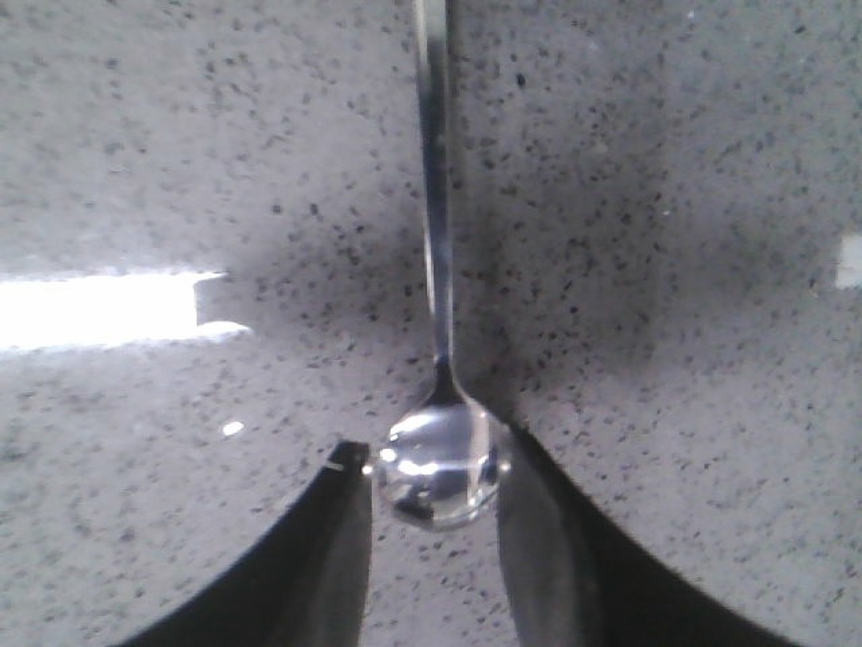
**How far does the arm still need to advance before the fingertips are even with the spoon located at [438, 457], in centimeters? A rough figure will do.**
5 cm.

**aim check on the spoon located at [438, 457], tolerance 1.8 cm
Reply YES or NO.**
NO.

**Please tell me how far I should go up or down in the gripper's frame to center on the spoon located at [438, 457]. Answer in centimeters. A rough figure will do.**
Down: 3 cm.

